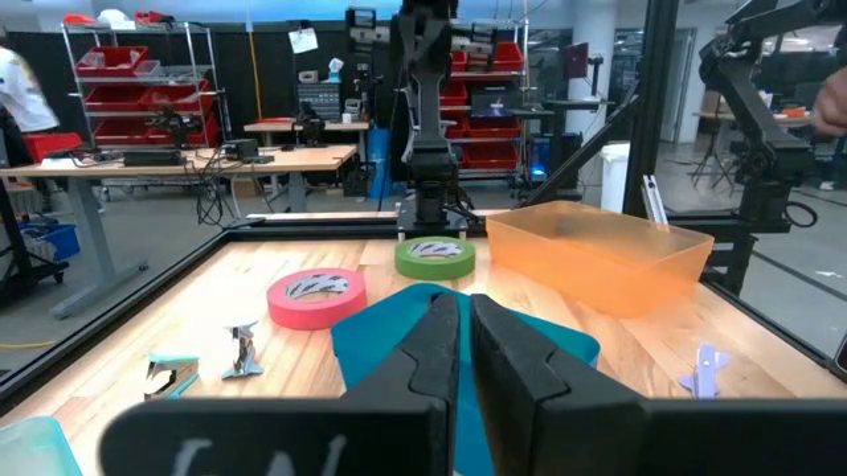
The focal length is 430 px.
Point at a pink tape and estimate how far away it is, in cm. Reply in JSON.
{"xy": [305, 316], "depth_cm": 46.9}
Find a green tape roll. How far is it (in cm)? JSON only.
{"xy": [418, 265], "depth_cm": 59.2}
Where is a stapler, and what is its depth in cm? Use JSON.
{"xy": [178, 364], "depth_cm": 40.6}
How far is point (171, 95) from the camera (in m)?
4.331
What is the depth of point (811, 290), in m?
2.313
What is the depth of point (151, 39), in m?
4.134
